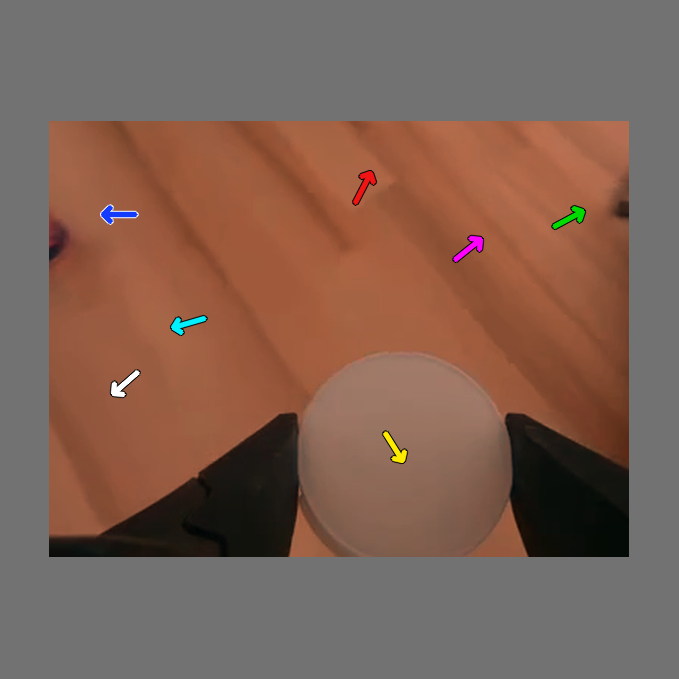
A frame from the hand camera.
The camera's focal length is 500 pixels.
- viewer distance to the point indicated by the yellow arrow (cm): 9.7
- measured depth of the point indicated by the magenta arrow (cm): 32.4
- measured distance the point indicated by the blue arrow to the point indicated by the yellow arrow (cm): 33.7
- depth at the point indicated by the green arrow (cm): 32.4
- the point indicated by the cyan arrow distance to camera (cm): 32.2
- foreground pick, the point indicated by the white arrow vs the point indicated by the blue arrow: point indicated by the white arrow
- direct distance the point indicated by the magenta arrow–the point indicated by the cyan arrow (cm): 20.9
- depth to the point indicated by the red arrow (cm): 35.0
